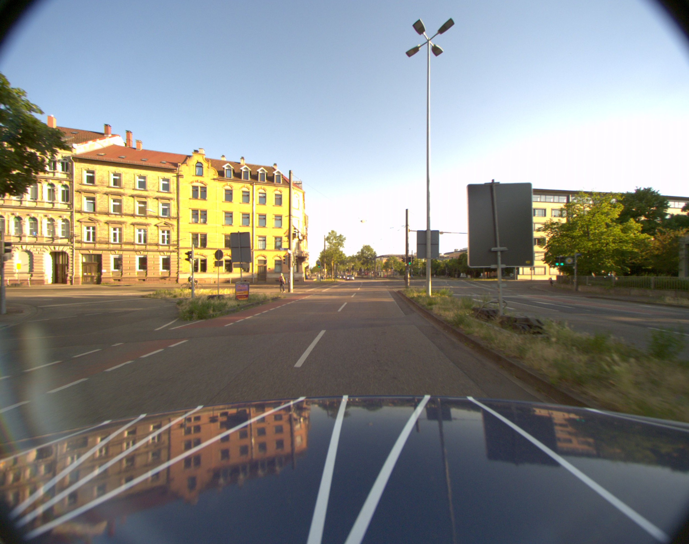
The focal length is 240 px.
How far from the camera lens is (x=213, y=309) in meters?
9.84

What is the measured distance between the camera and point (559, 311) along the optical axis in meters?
10.8

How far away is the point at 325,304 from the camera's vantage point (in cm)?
1319

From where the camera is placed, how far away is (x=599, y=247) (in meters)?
21.5

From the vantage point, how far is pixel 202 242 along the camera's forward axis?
35.1m

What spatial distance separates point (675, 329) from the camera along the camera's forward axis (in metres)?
7.41

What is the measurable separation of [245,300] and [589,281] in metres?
27.6

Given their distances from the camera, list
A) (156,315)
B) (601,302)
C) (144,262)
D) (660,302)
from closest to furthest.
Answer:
(156,315), (660,302), (601,302), (144,262)

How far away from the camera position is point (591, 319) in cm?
883

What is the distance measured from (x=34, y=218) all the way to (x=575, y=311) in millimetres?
51639

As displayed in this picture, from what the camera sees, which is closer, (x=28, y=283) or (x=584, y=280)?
(x=584, y=280)

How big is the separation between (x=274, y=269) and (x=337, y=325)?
104 ft

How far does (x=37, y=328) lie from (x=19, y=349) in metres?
3.62

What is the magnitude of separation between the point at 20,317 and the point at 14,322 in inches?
51.8

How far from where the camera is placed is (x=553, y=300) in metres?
16.5

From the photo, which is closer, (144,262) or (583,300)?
(583,300)

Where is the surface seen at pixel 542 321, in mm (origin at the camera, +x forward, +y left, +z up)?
(8324, -6771, -1605)

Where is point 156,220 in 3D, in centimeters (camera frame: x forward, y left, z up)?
(3253, 2539, 730)

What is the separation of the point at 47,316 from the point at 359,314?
45.4 ft

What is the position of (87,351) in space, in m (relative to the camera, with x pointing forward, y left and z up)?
(5.77, 6.17, -1.82)

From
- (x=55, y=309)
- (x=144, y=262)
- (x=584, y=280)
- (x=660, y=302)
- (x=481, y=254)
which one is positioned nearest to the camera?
(x=481, y=254)

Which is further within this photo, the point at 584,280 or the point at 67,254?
the point at 67,254

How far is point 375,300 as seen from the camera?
15089mm
